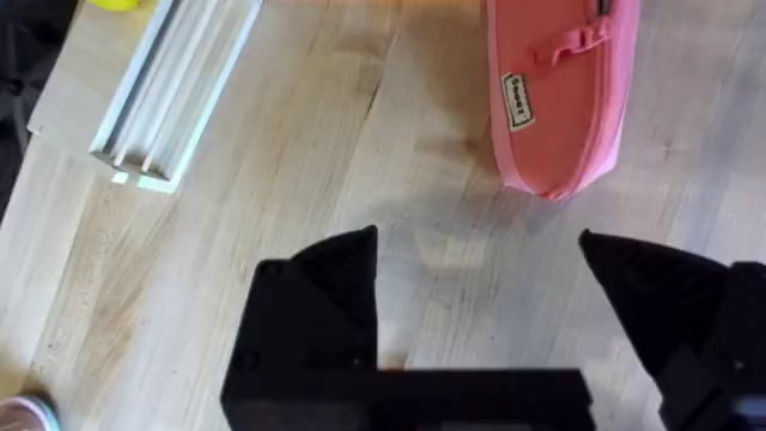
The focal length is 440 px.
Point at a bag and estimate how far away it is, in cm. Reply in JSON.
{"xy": [557, 97], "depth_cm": 24.6}
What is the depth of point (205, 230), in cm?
36.8
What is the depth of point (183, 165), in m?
0.38
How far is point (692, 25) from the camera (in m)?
0.30
